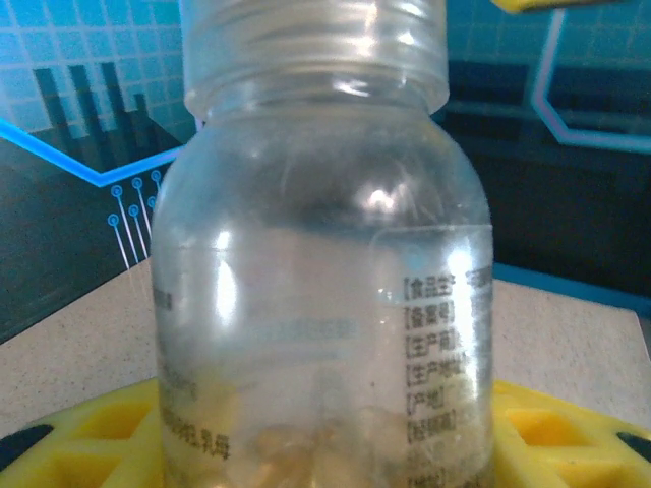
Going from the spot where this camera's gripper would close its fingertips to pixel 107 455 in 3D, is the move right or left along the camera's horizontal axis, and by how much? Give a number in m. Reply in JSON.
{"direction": "left", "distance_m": 0.030}

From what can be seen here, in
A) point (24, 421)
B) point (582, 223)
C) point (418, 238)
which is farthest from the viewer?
point (582, 223)

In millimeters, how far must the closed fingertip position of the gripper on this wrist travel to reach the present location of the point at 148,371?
416

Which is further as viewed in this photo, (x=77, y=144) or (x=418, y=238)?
(x=77, y=144)

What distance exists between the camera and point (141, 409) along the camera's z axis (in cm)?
6.5

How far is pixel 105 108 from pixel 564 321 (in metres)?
0.675

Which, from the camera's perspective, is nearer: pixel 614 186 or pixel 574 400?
pixel 574 400

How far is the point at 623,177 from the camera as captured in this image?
52.0 cm

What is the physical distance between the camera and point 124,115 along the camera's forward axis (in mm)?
562

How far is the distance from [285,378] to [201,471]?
0.020m

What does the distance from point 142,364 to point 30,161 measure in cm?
27.7

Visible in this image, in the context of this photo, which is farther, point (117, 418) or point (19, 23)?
point (19, 23)

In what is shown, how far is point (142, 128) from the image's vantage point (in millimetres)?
594

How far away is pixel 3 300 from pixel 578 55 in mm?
763

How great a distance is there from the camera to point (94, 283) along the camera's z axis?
57.4cm

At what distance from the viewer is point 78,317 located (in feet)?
1.706

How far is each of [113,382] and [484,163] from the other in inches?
22.36

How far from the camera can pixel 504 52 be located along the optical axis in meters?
0.520

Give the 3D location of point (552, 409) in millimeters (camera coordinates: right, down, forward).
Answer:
(38, 28, 65)

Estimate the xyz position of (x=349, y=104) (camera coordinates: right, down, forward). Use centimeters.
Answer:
(0.3, -1.8, 5.0)

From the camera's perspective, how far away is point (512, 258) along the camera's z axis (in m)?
0.638

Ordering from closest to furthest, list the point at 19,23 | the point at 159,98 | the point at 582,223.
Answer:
the point at 19,23, the point at 582,223, the point at 159,98

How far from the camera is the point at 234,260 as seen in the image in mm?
45

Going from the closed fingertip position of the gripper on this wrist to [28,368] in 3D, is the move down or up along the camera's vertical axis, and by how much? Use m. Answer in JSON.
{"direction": "down", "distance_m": 0.108}

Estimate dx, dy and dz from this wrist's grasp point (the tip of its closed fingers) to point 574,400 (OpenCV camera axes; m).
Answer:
(0.256, 0.128, 0.312)

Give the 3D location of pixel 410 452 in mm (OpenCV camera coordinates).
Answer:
(10, 24, 44)

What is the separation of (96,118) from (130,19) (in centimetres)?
14.6
